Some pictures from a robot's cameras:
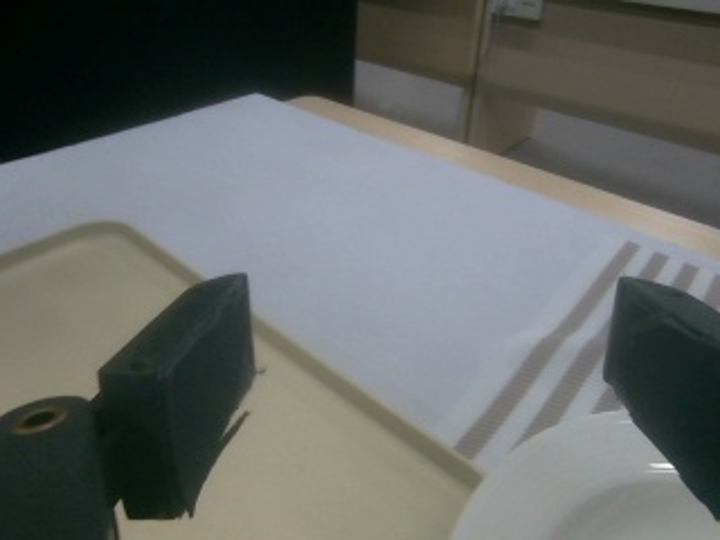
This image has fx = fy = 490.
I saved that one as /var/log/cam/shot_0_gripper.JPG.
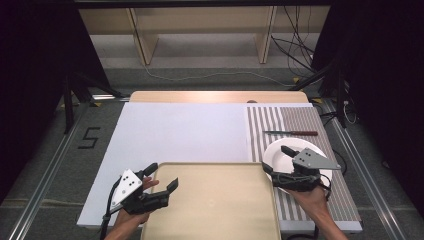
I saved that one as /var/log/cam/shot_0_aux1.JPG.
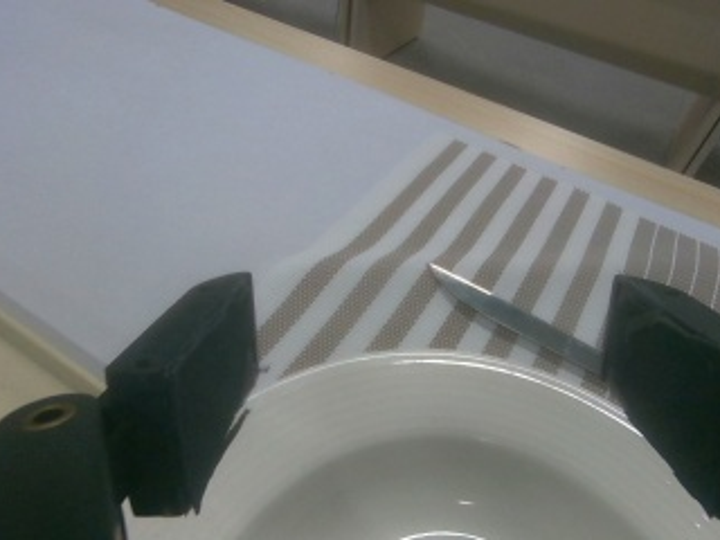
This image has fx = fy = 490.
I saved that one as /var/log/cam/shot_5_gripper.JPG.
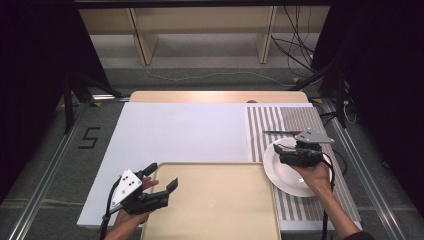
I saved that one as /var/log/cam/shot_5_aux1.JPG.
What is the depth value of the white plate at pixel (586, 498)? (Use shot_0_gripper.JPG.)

~19.6 centimeters

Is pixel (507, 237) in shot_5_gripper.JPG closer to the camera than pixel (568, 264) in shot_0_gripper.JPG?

yep

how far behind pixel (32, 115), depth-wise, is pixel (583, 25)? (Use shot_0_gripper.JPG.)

~41.8 centimeters

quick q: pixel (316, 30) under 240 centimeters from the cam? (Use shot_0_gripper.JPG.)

yep

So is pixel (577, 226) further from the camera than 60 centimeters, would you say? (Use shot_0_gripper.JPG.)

nope

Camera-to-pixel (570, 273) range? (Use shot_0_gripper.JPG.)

~35.8 centimeters

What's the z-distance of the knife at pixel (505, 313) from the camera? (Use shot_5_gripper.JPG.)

~24.0 centimeters

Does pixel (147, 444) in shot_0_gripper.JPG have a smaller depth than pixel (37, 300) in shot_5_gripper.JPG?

yep

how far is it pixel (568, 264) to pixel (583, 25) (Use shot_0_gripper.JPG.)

~111.4 centimeters

